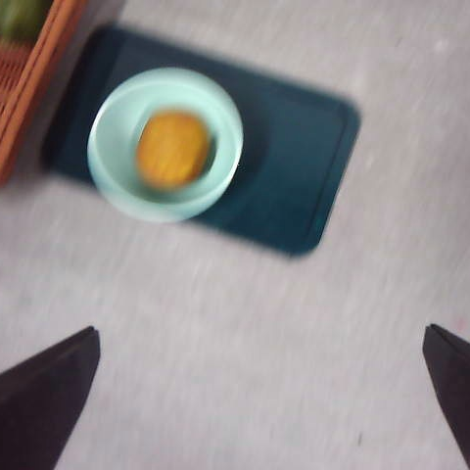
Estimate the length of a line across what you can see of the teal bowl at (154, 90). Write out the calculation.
Actual span: about 12.1 cm
Edges: (94, 120), (236, 168)
Span in pixels = sqrt((236 - 94)^2 + (168 - 120)^2) = 150 px
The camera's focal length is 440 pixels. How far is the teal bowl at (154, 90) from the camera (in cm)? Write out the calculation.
Depth = focal length * actual span / span in pixels = 440 * 12.1 / 150 = 35.5 cm
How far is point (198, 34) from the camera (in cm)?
43.2
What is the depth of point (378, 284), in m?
0.40
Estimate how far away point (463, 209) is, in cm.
40.7
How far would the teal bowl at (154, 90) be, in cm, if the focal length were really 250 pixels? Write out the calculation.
Depth = focal length * actual span / span in pixels = 250 * 12.1 / 150 = 20.2 cm
